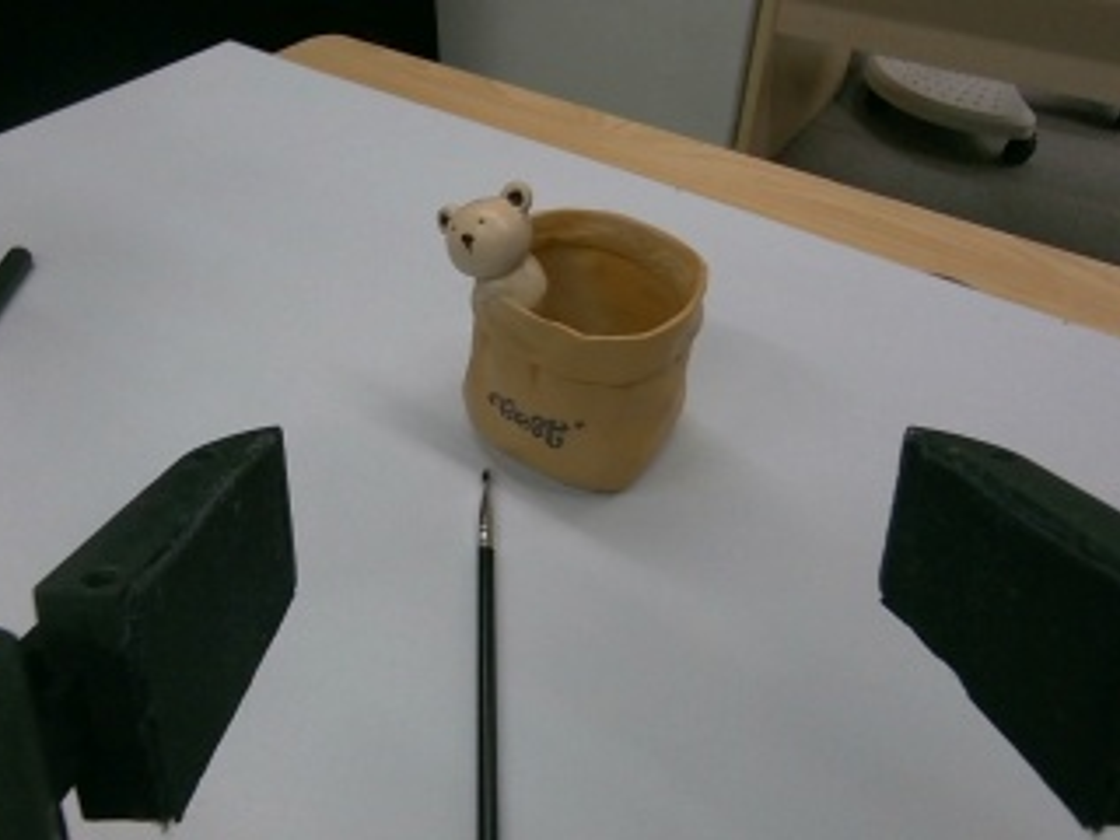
How distant is the small tan pouch-shaped holder at 575,376 from the small bear at 481,225 (centimetres)? Tell me briefly. Answer: Best guess: 5.5 cm.
Across, is the small tan pouch-shaped holder bigger than 10 cm? Answer: No.
How far does the small tan pouch-shaped holder lie from the point of view of this shot (centimetres)? Tell me briefly. Answer: 24.1 cm from the camera.
